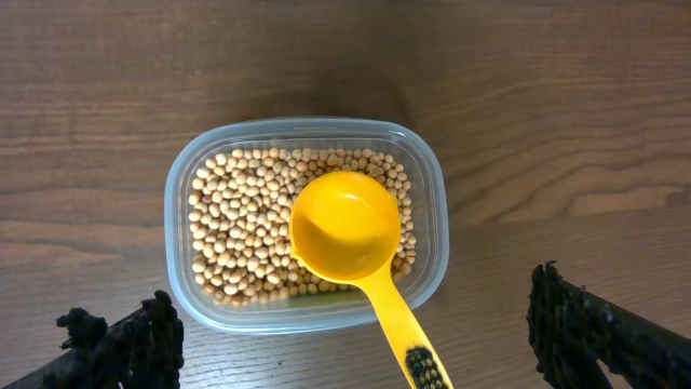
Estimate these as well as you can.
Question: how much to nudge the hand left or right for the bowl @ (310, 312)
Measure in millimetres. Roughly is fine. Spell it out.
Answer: Nineteen millimetres left.

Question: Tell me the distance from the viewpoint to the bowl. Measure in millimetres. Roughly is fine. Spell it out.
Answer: Two hundred four millimetres.

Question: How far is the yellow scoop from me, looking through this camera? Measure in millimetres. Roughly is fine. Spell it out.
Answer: Two hundred twelve millimetres.

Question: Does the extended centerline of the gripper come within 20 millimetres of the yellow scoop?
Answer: Nope.

